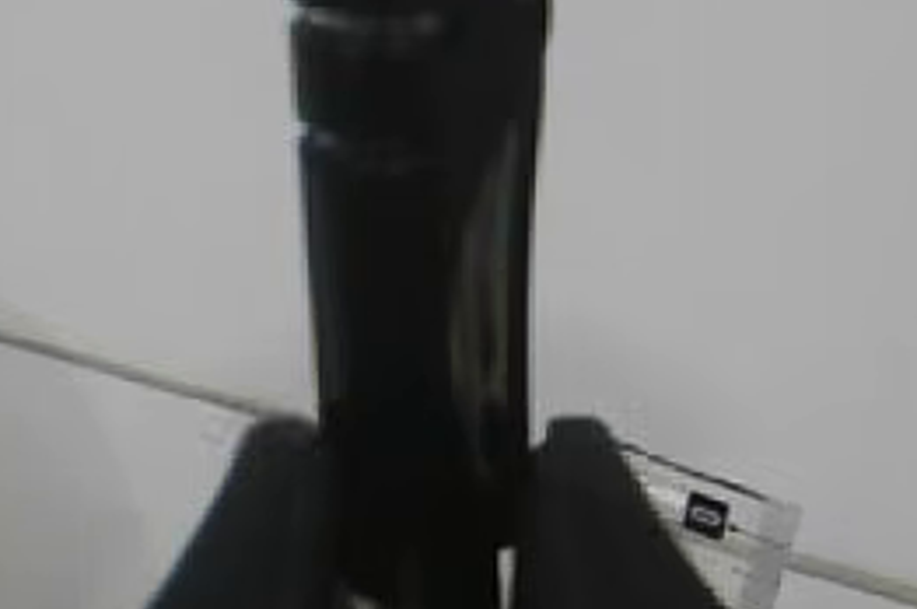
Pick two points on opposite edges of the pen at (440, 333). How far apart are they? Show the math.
Physical size ≈ 1.4 cm
Opposite edges: (312, 341), (529, 329)
Apparent size = sqrt((529 - 312)^2 + (341 - 329)^2) = 217 px
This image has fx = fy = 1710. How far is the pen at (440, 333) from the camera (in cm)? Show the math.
Distance from the camera = focal length * physical size / apparent size = 1710 * 1.4 / 217 = 11.0 cm
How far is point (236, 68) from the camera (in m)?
0.468
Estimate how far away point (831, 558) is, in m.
0.341
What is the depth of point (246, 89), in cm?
46.0
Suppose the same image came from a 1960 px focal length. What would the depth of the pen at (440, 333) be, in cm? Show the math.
Distance from the camera = focal length * physical size / apparent size = 1960 * 1.4 / 217 = 12.6 cm
